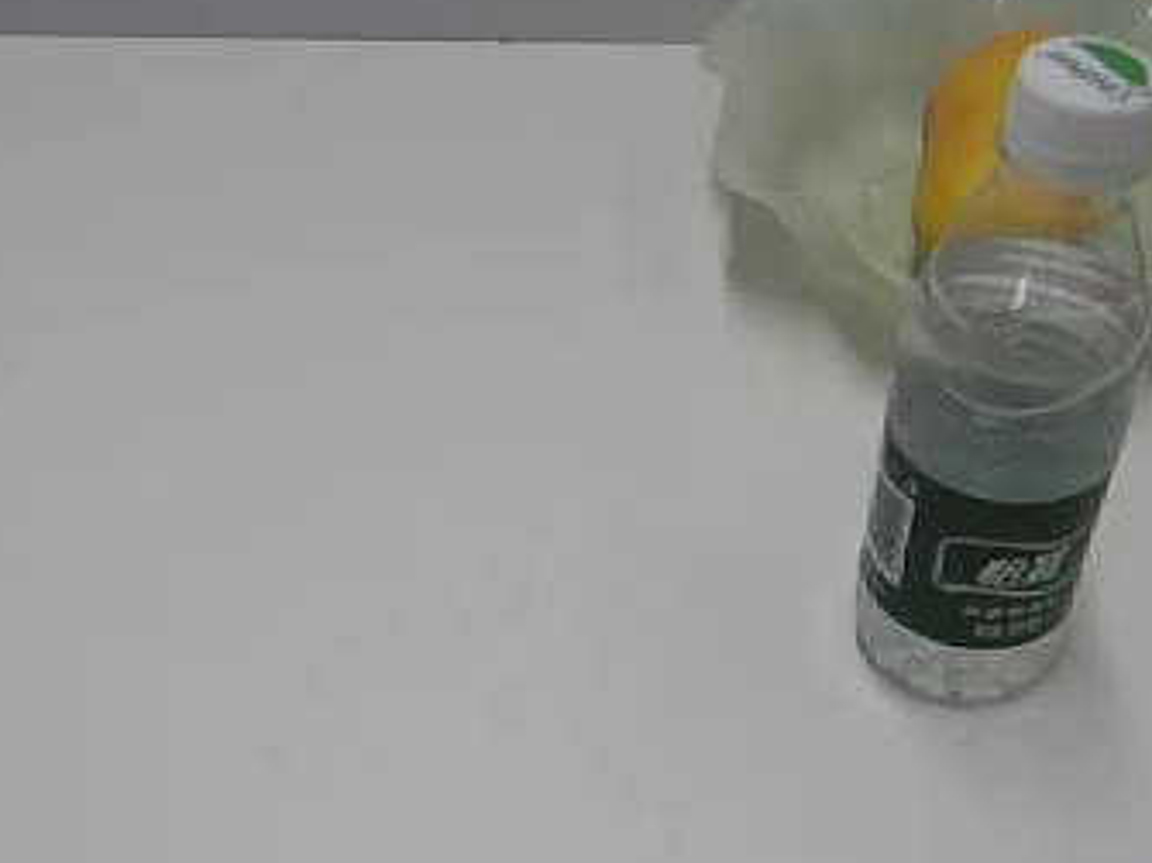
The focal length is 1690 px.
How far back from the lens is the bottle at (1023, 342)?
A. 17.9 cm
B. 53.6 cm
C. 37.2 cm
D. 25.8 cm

C

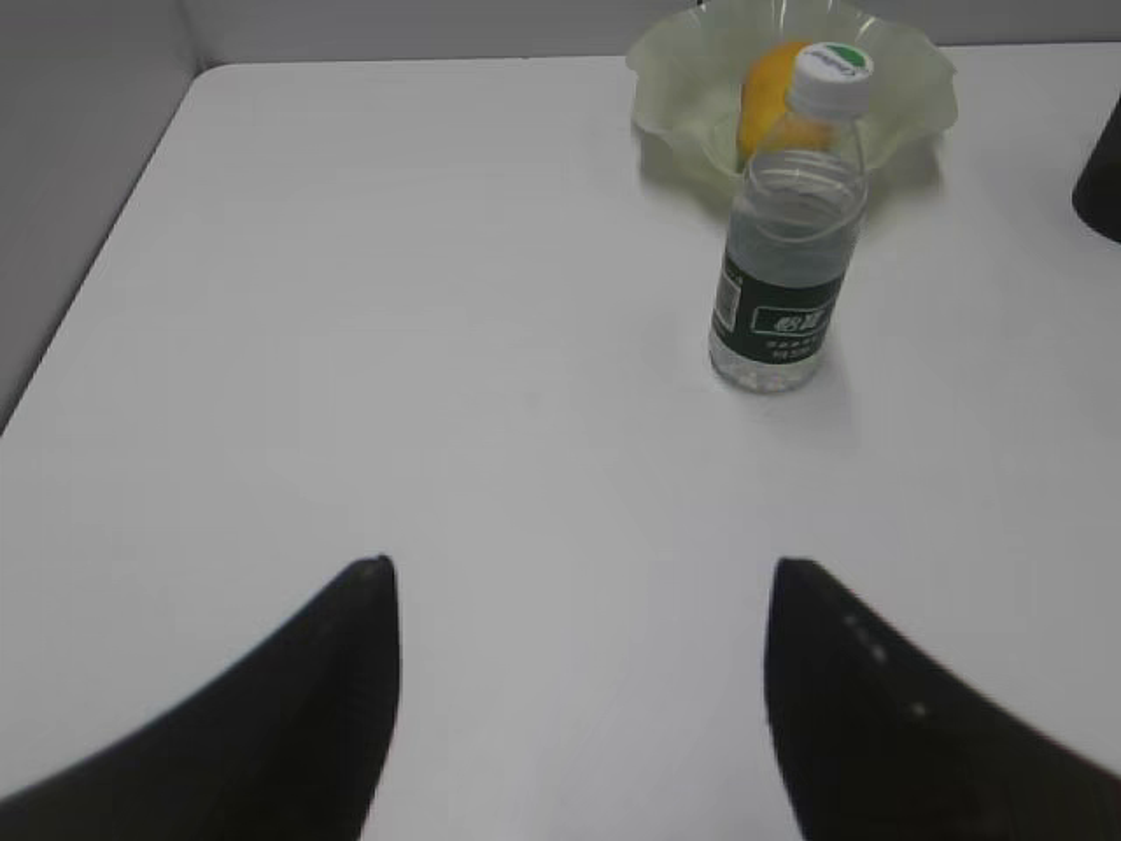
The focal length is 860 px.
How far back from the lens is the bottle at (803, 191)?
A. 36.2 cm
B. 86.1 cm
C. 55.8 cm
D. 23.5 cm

A

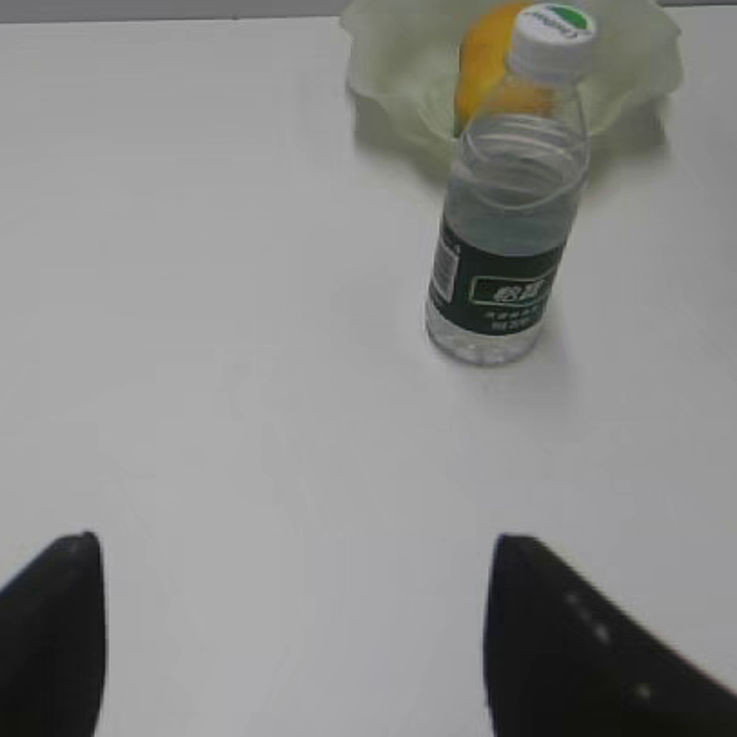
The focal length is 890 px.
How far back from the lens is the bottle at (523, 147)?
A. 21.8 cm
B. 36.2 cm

B

